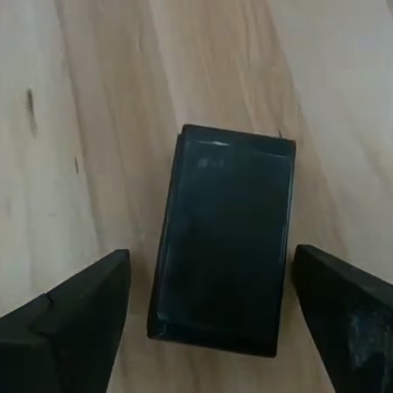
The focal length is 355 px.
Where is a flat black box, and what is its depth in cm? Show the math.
Location: (223, 240)
Edge pixels: (210, 347), (243, 132)
Apparent span = √((243 - 210)² + (347 - 132)²) = 218 px
Physical span ≈ 5.9 cm
Distance from the camera = focal length · physical span / apparent span = 355 · 5.9 / 218 = 9.6 cm
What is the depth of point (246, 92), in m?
0.123
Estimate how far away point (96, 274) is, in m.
0.084
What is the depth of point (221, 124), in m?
0.121
